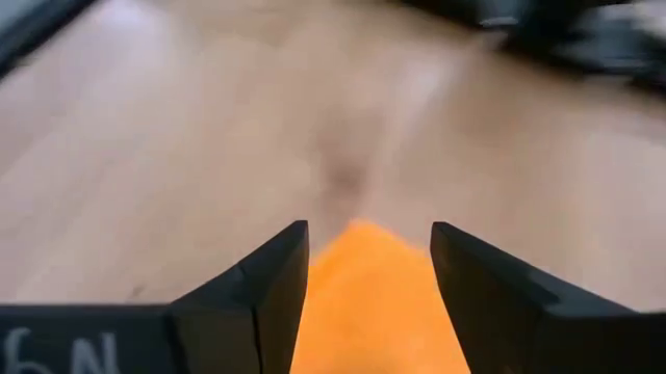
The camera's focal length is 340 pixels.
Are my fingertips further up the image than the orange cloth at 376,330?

Yes.

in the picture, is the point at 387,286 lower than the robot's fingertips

Yes.

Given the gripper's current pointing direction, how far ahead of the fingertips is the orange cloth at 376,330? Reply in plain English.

Estimated 3.3 centimetres.

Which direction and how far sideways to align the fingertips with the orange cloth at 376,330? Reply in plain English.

Close to 1.0 centimetres right.

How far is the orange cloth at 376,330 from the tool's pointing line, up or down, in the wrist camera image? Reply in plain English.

Offset is 6.7 centimetres down.

